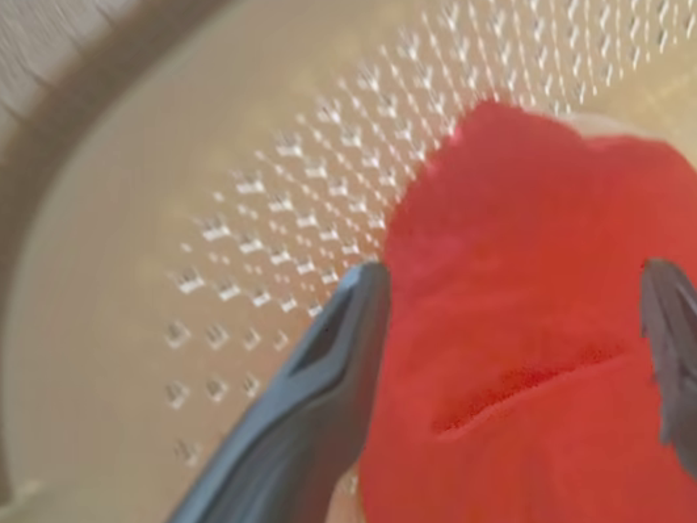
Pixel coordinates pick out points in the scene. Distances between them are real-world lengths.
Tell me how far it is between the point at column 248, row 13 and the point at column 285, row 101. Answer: Best guess: 1.1 in.
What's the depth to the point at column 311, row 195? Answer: Close to 7.0 in.
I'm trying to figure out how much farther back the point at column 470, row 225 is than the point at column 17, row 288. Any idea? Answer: I'd say 2.9 in.
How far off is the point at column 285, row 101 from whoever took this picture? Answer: About 5.7 in from the camera.
